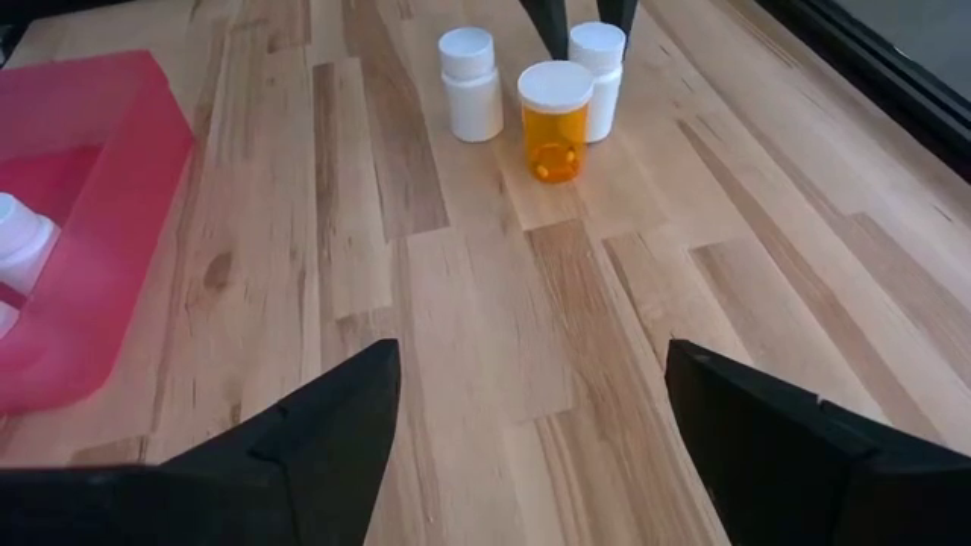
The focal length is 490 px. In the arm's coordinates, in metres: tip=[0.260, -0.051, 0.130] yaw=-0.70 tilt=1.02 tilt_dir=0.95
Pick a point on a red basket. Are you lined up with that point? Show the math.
Red basket: pixel (91, 228)
Where the gripper would land if lowered vertically: (553, 507)
Error right in the picture ≈ -0.243 m
Error up in the picture ≈ 0.132 m
Picture right, in the arm's axes = (cos(yaw), sin(yaw)) = (cos(-0.70), sin(-0.70)) = (0.765, -0.644)
Picture up, in the arm's axes = (-sin(yaw), cos(yaw)) = (0.644, 0.765)
Move = error right × picture right + error up × picture up = -0.243 × (0.765, -0.644) + 0.132 × (0.644, 0.765) = (-0.101, 0.257) m
New position = tip + move = (0.260, -0.051) + (-0.101, 0.257) = (0.159, 0.206) m
Length of the move = √((-0.101)² + 0.257²) = 0.276 m
Lined up (within 0.02 m)? 0.276 ≥ 0.02, so no
